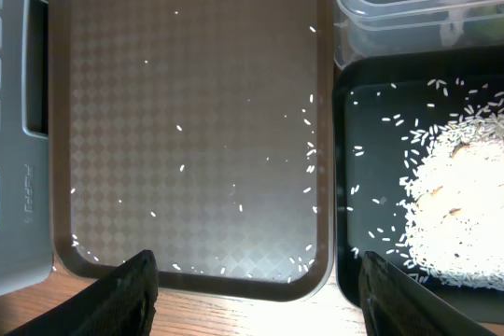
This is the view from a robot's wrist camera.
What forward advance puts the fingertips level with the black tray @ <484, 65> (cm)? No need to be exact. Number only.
17
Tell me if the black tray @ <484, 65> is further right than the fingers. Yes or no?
yes
